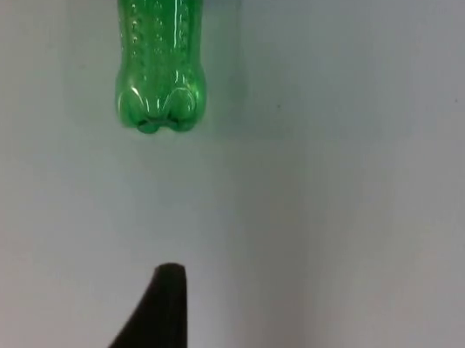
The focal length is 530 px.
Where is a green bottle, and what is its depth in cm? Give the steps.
Position in the image: (160, 81)
Opposite edges: (120, 32), (200, 32)
Size in pixels = 200 - 120 = 80 px
Real size ≈ 5.5 cm
Depth = focal length × real size / size in pixels = 530 × 5.5 / 80 = 36.4 cm
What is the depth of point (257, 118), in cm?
39.0
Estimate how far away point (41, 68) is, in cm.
40.7
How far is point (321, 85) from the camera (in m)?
0.39
